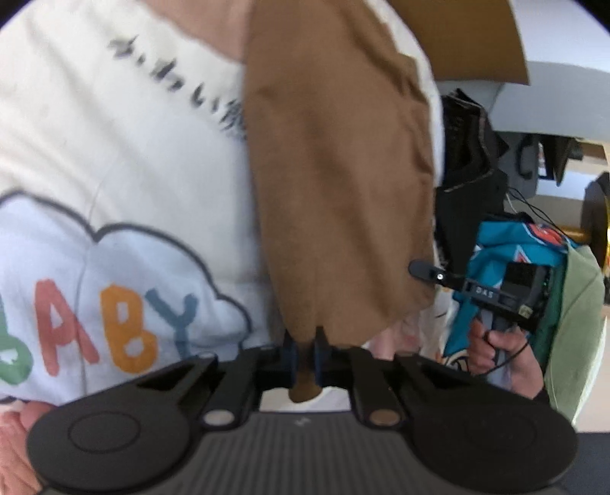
Which sits further from the lens, pixel (291, 131) or pixel (185, 190)? Pixel (291, 131) sits farther back.
Which sits further from the lens, pixel (227, 133) or pixel (146, 471)? Pixel (227, 133) sits farther back.
Which sits further from the lens, pixel (469, 272) or pixel (497, 338)? Pixel (469, 272) sits farther back.
Depth to pixel (408, 193), please. It's about 295 mm away.
